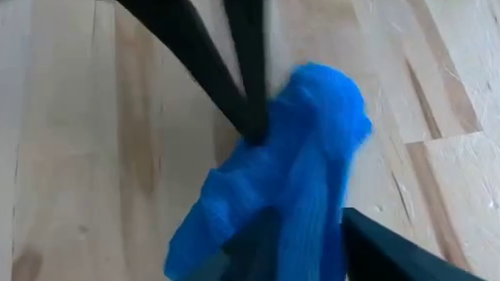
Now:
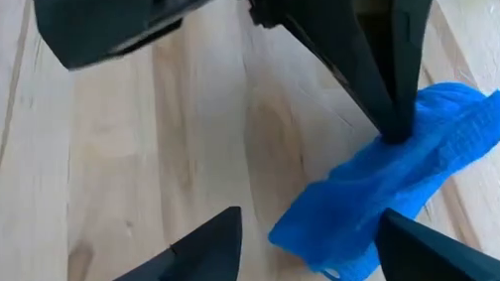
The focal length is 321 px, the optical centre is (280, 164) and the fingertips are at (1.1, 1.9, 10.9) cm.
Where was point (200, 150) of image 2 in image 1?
[165, 150]
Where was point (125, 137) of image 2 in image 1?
[82, 133]
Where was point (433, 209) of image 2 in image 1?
[413, 211]
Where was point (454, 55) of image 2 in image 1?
[439, 49]
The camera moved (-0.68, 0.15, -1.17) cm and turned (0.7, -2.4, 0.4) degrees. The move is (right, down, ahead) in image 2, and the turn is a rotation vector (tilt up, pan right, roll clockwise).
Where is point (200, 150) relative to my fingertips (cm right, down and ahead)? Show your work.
Same point in image 1: (165, 150)
Lens distortion: small
With the camera's turn undone = (165, 150) rotated by (-0.7, 2.4, -0.4) degrees = (180, 155)
Parallax in x = 180 - 200 = -20 px
Pixels from centre = 180 - 280 = -100 px
Depth = (focal length * move right - pixels from centre * move ahead) / parallax = (321 * (-0.68) - (-100) * (-1.17)) / (-20) = (-218.28 - 117) / (-20) = -335.28 / (-20) = 16.8 cm
Right of the camera = (x - centre x) * depth / focal length = (200 - 280) * 16.8 / 321 = -4.2 cm
Down from the camera = (y - centre y) * depth / focal length = (150 - 164) * 16.8 / 321 = -0.7 cm
Offset = (right, down, depth) - fingertips = (-4.2, -0.7, 16.8) - (1.1, 1.9, 10.9) = (-5.3, -2.6, 5.9) cm
Would closing now pinch that exact spot? no
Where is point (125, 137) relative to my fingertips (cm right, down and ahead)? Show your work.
Same point in image 1: (82, 133)
Lens distortion: small
With the camera's turn undone = (82, 133) rotated by (-0.7, 2.4, -0.4) degrees = (100, 139)
Parallax in x = 100 - 125 = -25 px
Pixels from centre = 100 - 280 = -180 px
Depth = (focal length * move right - pixels from centre * move ahead) / parallax = (321 * (-0.68) - (-180) * (-1.17)) / (-25) = (-218.28 - 210.6) / (-25) = -428.88 / (-25) = 17.2 cm
Right of the camera = (x - centre x) * depth / focal length = (125 - 280) * 17.2 / 321 = -8.3 cm
Down from the camera = (y - centre y) * depth / focal length = (137 - 164) * 17.2 / 321 = -1.4 cm
Offset = (right, down, depth) - fingertips = (-8.3, -1.4, 17.2) - (1.1, 1.9, 10.9) = (-9.4, -3.3, 6.3) cm
Would closing now pinch that exact spot? no
